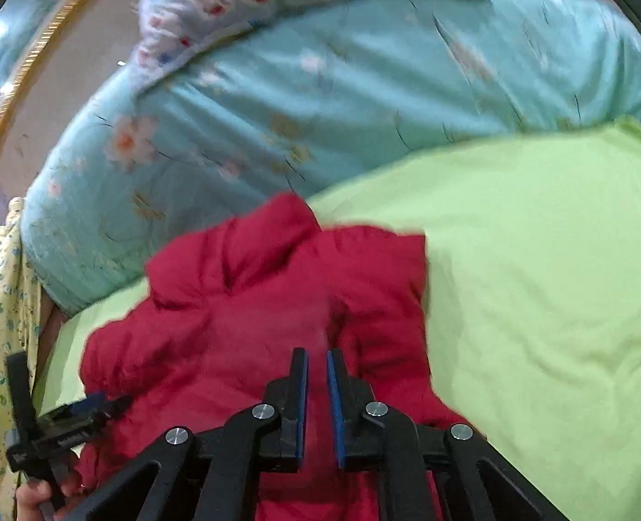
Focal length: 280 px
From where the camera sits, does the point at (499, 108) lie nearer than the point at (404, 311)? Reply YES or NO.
NO.

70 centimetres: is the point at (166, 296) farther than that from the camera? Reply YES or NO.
NO.

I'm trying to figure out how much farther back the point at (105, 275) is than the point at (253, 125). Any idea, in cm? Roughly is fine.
14

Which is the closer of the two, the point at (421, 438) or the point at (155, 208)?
point at (421, 438)

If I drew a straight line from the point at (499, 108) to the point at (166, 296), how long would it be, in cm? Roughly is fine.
57

